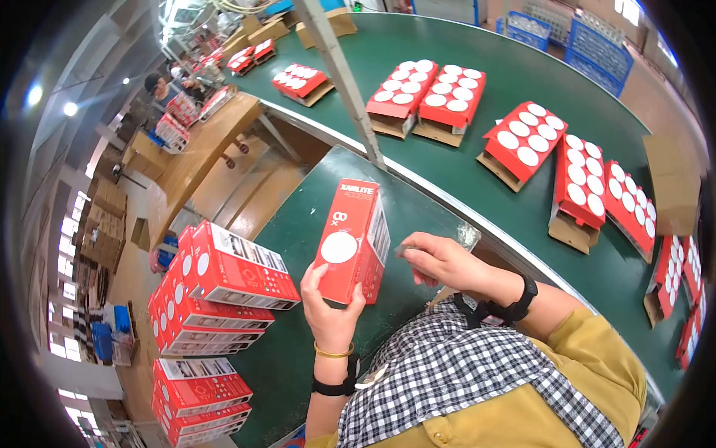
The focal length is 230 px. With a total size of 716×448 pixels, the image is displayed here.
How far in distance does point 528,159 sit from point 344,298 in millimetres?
643

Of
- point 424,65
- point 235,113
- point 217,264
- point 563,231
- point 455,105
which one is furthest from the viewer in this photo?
point 235,113

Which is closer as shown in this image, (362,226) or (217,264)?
(362,226)

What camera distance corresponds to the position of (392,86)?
778 millimetres

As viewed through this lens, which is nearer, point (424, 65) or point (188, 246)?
point (188, 246)

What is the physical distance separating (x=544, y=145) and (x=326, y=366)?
80.6 cm

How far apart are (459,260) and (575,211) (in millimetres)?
521

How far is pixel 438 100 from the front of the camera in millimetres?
691

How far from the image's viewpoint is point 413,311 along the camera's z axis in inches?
21.61

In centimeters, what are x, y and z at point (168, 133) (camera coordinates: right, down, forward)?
(-142.9, -67.4, 119.4)

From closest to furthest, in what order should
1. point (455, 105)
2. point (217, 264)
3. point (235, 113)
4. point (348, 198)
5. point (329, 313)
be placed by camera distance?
point (329, 313), point (348, 198), point (217, 264), point (455, 105), point (235, 113)

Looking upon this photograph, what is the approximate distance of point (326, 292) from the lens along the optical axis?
29.9cm

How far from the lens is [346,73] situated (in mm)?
427

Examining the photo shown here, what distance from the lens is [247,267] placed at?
1.668 feet

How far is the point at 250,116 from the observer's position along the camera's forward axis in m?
1.189

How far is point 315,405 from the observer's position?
0.287 metres

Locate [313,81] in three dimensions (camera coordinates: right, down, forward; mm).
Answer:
(-223, -701, 965)

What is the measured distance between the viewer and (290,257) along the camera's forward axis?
2.319 feet

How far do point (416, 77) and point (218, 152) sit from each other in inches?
45.54

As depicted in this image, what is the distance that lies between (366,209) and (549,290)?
29.8 centimetres

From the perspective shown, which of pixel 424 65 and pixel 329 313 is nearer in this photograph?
pixel 329 313

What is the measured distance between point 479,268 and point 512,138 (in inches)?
21.44

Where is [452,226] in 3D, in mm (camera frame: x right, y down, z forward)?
(259, 6, 595)
